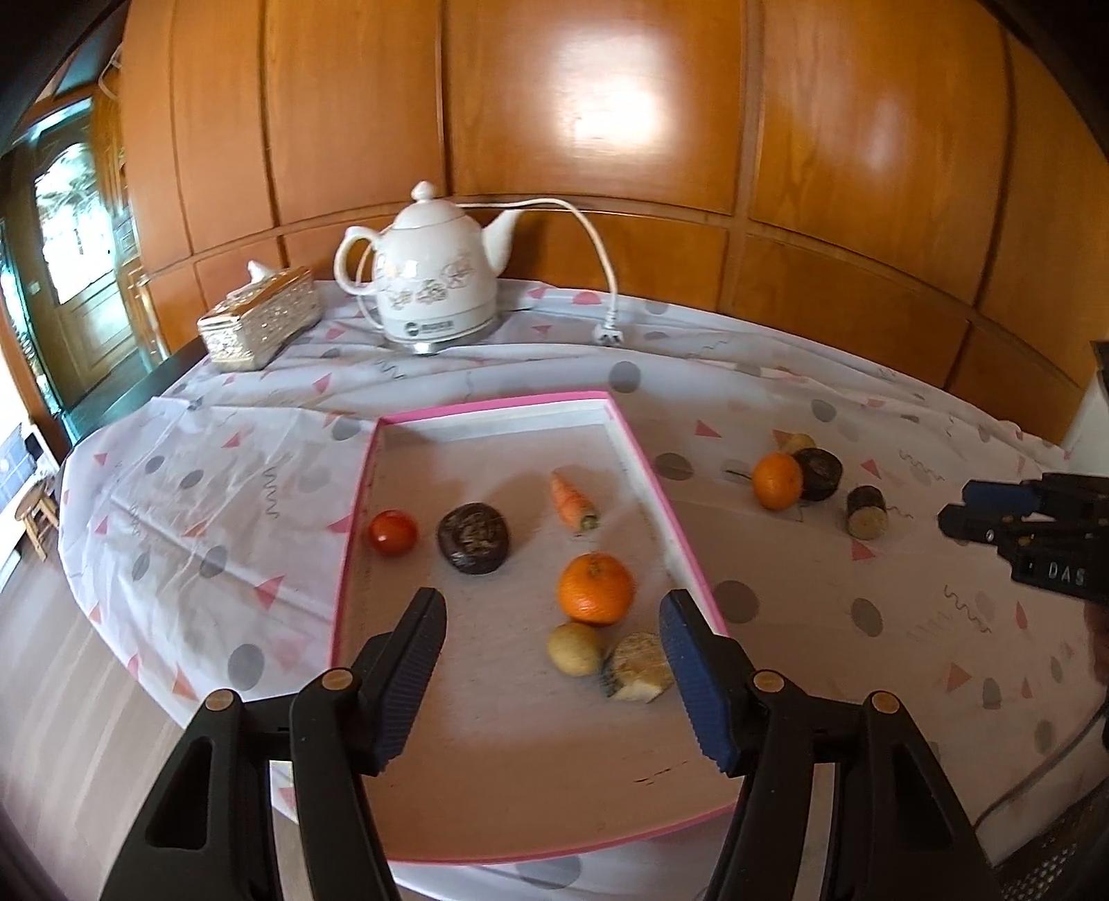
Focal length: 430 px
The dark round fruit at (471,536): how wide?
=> roughly 42 millimetres
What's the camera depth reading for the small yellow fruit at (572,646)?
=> Somewhere near 191 millimetres.
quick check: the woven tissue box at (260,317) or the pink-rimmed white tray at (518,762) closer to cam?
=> I'd say the pink-rimmed white tray.
